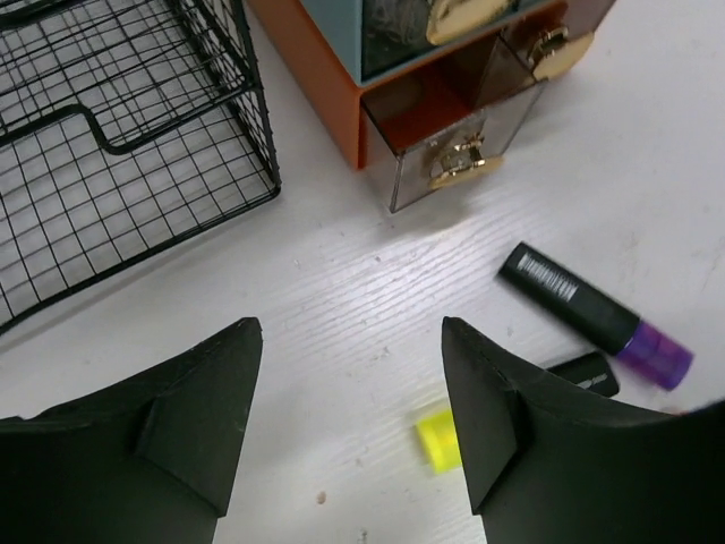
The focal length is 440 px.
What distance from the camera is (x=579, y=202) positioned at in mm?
262

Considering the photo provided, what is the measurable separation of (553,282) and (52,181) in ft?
0.951

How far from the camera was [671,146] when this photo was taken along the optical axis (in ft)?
0.895

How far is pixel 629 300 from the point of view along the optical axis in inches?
9.69

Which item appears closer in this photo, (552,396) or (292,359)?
(552,396)

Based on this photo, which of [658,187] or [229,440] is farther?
[658,187]

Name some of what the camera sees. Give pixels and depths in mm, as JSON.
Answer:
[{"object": "open drawer", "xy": [421, 113], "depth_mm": 269}]

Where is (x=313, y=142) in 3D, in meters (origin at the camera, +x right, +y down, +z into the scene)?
(-0.032, -0.082, 0.268)

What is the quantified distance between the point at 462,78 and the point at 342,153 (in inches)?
3.25

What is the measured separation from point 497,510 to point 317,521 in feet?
0.499

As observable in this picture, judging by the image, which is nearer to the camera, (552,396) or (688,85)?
(552,396)

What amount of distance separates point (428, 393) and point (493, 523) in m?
0.139

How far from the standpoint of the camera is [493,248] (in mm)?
253

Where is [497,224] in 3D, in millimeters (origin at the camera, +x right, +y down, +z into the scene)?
(77, -31, 257)

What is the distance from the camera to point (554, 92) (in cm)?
28.2

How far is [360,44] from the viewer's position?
0.166m

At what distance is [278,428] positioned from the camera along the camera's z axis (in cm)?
22.4

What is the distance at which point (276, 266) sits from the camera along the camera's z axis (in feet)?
0.810
